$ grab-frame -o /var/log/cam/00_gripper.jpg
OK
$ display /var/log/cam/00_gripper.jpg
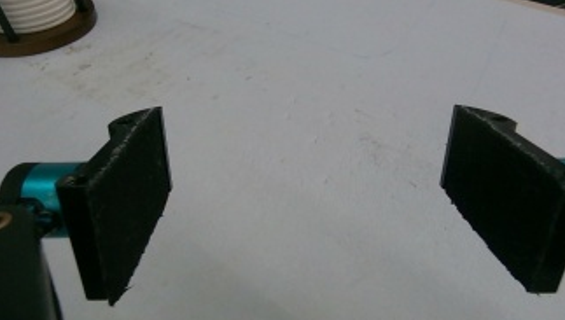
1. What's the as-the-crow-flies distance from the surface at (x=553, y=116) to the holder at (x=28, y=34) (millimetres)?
400 mm
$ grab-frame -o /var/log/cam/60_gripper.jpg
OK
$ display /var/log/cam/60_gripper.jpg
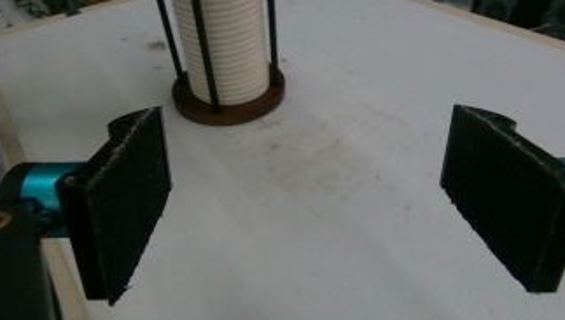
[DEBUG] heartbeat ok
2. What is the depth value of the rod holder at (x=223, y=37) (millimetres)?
289 mm
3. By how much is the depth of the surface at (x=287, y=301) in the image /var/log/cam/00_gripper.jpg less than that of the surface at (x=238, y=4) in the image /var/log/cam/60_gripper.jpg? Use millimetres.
109 mm
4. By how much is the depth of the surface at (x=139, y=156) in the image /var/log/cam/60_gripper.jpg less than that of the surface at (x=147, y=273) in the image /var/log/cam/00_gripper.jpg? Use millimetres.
83 mm
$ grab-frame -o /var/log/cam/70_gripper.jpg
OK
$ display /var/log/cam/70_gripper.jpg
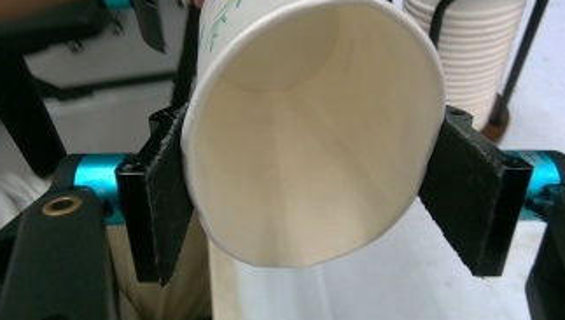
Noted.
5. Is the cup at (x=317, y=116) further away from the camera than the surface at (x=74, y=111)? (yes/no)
no
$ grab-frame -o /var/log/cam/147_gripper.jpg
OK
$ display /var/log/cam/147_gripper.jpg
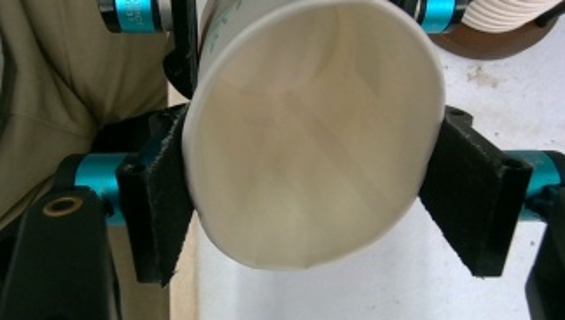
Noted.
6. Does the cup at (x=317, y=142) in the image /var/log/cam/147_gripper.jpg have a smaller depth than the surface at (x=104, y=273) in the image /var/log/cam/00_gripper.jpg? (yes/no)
no
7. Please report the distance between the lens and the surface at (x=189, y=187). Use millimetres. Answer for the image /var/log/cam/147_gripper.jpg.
83 mm
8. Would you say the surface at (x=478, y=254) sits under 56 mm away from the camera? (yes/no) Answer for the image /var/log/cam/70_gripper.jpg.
no
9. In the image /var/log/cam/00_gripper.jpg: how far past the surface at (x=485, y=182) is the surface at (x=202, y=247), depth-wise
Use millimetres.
93 mm
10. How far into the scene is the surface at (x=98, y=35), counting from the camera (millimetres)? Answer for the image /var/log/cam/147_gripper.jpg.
318 mm
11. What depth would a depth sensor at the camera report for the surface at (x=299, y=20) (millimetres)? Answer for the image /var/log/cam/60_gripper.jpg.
492 mm
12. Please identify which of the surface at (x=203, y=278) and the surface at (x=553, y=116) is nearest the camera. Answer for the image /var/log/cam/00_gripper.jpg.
the surface at (x=203, y=278)
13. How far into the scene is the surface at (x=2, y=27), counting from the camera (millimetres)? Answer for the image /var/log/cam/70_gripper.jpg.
403 mm
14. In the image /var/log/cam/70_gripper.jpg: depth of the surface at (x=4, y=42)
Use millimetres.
405 mm
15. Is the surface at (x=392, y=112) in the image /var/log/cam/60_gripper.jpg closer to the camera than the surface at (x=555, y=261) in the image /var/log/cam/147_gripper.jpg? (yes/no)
no
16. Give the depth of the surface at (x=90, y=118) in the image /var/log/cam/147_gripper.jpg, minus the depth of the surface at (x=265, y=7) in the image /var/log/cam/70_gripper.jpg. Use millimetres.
268 mm
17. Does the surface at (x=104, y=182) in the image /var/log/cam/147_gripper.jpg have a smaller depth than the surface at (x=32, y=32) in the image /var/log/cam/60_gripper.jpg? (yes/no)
yes
